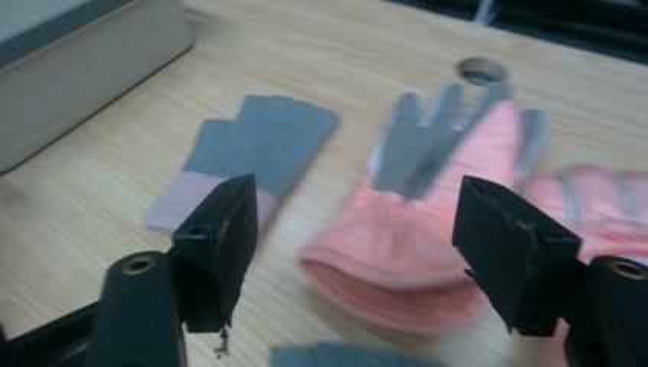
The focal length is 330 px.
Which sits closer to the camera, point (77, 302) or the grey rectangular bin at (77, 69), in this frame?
point (77, 302)

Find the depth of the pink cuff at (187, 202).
approximately 25.1 cm

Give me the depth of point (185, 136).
approximately 29.4 cm

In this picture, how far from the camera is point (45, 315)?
approximately 20.6 cm

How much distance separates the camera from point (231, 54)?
approximately 36.7 cm

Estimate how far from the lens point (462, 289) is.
approximately 16.8 cm

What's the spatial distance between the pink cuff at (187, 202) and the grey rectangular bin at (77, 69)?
approximately 16.0 cm

